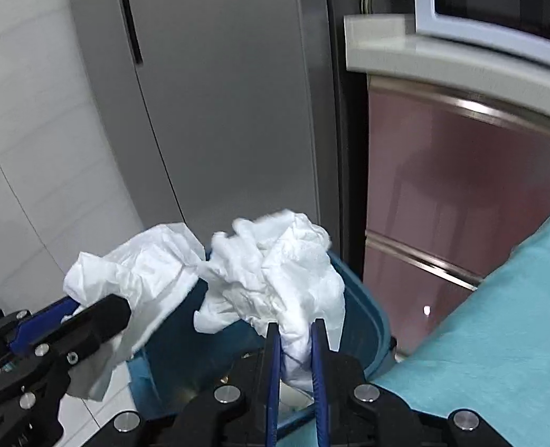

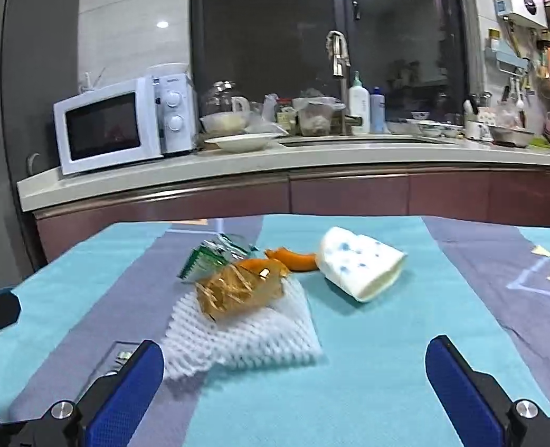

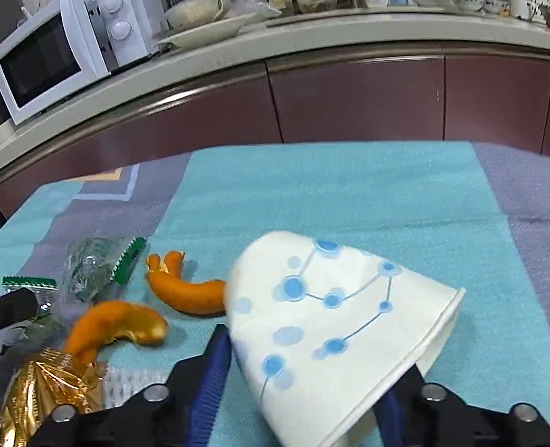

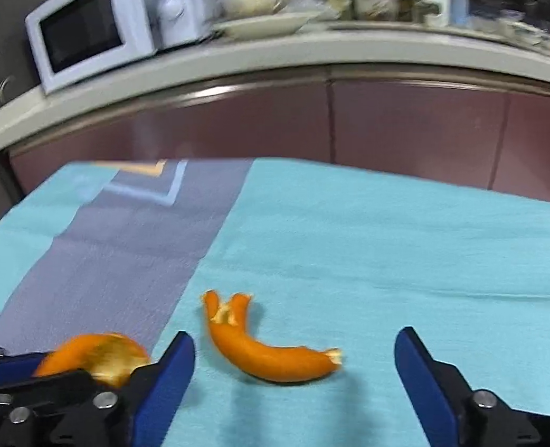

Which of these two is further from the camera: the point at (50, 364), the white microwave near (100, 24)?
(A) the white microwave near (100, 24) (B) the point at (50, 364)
A
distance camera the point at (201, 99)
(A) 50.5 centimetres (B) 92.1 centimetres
A
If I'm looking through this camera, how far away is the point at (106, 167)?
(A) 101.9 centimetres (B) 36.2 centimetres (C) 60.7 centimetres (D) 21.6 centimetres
B
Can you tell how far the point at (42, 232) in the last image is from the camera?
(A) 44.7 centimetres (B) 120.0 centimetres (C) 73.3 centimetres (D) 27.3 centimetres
D
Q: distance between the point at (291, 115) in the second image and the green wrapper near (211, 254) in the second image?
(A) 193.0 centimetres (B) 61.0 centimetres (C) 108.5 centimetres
C
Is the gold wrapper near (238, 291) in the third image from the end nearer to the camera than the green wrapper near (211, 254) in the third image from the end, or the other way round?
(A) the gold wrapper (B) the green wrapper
A
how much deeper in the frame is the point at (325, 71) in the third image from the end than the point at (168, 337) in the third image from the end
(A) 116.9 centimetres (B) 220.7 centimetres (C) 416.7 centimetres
A
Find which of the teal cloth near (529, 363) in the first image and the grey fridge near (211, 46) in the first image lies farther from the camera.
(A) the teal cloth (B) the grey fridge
B
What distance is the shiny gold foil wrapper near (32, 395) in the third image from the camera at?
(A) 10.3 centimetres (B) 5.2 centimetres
A
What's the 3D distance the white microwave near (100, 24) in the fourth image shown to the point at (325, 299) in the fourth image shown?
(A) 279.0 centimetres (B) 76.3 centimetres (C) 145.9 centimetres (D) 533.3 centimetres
B
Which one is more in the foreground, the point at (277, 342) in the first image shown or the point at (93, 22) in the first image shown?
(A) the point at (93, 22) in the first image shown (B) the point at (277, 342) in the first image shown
B
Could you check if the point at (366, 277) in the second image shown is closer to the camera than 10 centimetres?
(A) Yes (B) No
B
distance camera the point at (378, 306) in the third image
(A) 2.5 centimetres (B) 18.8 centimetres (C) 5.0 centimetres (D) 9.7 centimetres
D
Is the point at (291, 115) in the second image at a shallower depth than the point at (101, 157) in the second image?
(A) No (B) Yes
A
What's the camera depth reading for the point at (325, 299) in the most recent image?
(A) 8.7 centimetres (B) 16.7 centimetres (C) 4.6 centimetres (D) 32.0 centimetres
B
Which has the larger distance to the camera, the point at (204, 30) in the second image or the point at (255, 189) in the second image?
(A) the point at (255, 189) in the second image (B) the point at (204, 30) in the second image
B
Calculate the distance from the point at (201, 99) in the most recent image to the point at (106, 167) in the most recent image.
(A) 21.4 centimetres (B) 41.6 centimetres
A
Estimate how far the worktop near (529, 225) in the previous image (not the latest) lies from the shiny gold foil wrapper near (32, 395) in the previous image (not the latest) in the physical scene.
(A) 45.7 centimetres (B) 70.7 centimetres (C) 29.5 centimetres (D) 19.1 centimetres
C
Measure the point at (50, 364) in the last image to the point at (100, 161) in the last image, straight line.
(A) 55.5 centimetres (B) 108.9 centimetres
A
